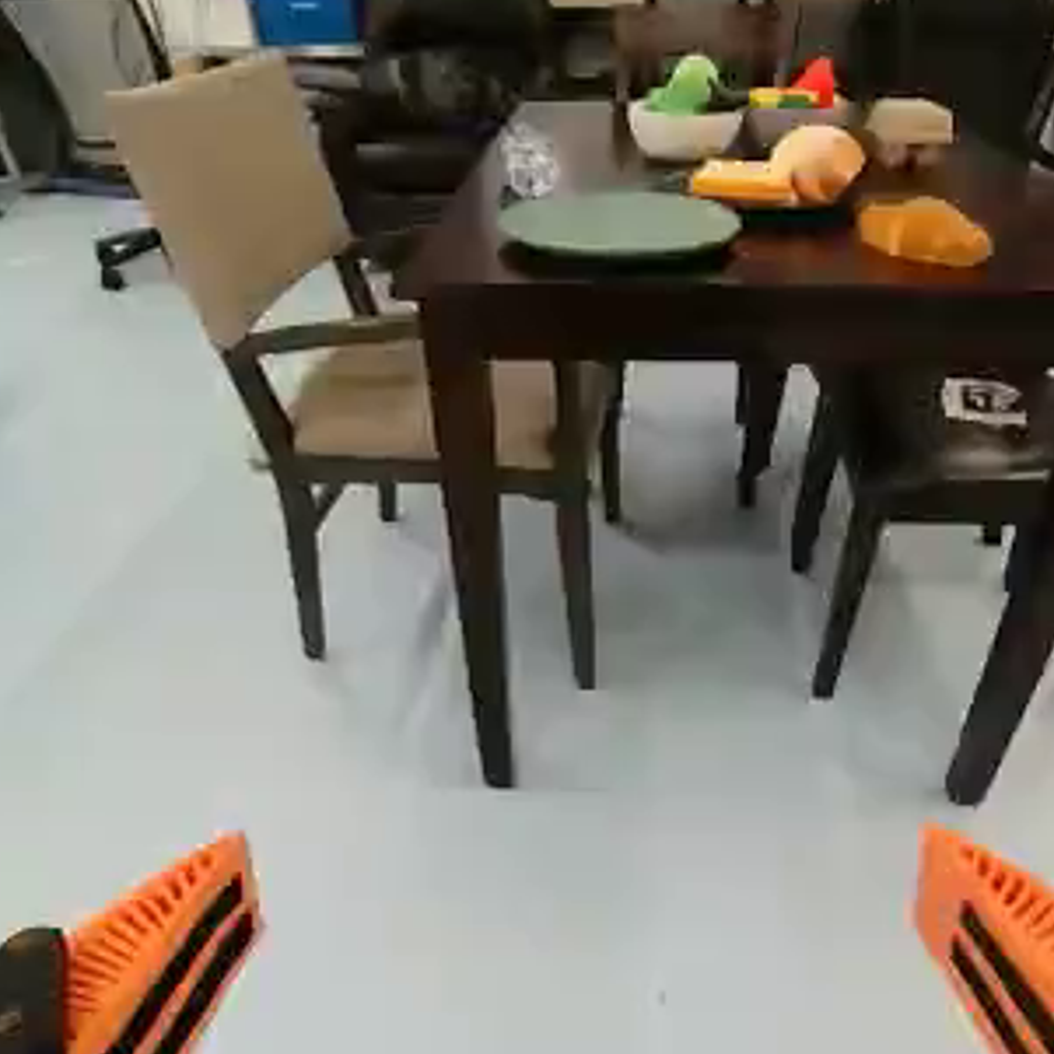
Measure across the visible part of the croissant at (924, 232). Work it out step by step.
True span ~ 11.8 cm
Endpoints: (856, 232), (985, 232)
Apparent span = 985 - 856 = 129 px
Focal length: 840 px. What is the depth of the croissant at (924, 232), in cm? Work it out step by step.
Depth = focal length * true span / apparent span = 840 * 11.8 / 129 = 76.8 cm
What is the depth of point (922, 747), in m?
1.24
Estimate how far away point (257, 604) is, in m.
1.52
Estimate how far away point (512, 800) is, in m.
1.16
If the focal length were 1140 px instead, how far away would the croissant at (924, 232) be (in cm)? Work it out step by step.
Depth = focal length * true span / apparent span = 1140 * 11.8 / 129 = 104.3 cm
